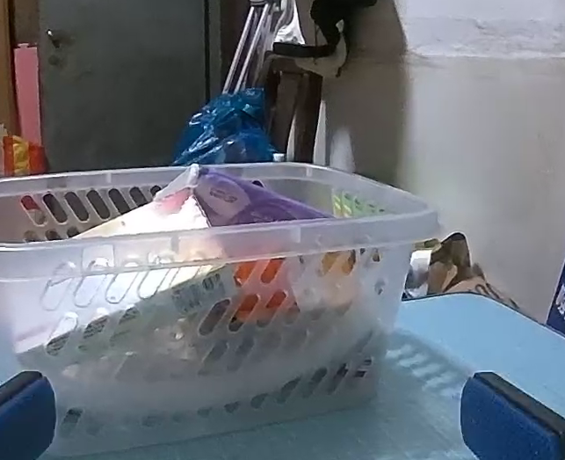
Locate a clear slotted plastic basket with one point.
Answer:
[185,302]

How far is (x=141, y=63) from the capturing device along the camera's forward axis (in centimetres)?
269.6

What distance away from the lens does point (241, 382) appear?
0.370 meters

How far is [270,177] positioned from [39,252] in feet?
0.823

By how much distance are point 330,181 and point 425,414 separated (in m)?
0.193

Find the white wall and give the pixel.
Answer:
(564,134)

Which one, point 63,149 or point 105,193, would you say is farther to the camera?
point 63,149

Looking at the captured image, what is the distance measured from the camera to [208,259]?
32.2cm

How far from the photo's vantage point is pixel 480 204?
4.098 ft

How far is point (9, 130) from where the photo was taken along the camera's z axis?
2523 millimetres

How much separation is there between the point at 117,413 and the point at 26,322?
0.250ft

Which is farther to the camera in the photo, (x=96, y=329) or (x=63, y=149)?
(x=63, y=149)

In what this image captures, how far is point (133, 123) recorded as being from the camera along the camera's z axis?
108.20 inches

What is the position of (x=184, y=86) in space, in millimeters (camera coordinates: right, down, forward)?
(-423, -625, 2809)

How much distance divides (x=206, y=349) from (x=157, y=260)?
0.224ft

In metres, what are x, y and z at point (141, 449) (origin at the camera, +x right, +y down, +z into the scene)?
(-0.080, 0.126, 0.358)

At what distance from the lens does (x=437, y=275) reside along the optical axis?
127.8 centimetres

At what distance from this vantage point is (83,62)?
2591mm

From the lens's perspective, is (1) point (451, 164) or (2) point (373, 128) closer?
(1) point (451, 164)
